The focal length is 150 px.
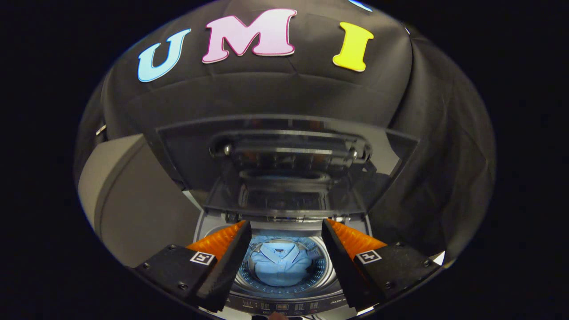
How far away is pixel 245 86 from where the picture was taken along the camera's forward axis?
0.468 metres

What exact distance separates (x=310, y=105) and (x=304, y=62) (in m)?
0.220

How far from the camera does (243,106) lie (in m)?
0.534

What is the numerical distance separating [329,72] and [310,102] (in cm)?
17.3

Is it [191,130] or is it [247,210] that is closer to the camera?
[191,130]

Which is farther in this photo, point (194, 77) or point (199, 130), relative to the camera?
point (194, 77)

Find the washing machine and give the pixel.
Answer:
(284, 293)

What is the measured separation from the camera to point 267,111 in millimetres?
566

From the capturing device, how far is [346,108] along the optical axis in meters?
0.569

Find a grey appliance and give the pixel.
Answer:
[129,200]

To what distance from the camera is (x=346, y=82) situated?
0.469 metres

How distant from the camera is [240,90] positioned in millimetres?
476

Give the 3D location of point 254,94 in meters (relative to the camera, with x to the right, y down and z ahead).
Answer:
(-0.132, -0.325, 0.498)

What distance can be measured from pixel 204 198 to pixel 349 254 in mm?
246

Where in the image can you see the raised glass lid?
[284, 164]

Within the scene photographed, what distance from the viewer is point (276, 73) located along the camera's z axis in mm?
437

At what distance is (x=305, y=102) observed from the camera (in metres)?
0.545

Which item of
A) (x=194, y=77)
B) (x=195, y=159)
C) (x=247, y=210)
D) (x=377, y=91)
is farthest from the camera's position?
(x=377, y=91)

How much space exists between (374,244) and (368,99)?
2.240 ft

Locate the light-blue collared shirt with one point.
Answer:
(280, 266)

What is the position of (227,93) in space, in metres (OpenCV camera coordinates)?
(-0.239, -0.332, 0.480)
